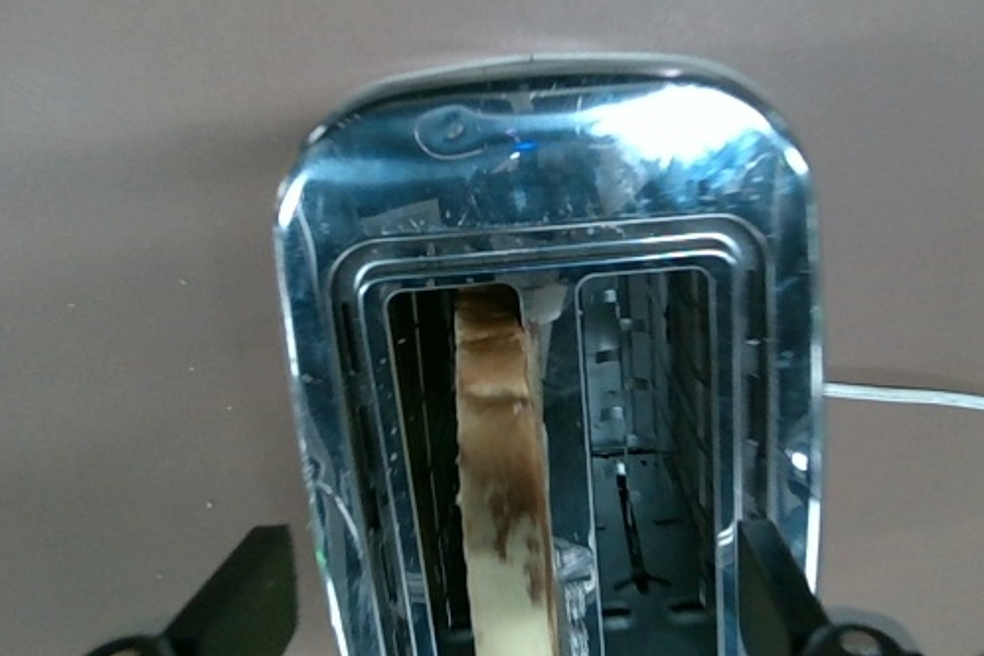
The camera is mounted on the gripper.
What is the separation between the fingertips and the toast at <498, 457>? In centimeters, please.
My estimate: 1.8 cm.
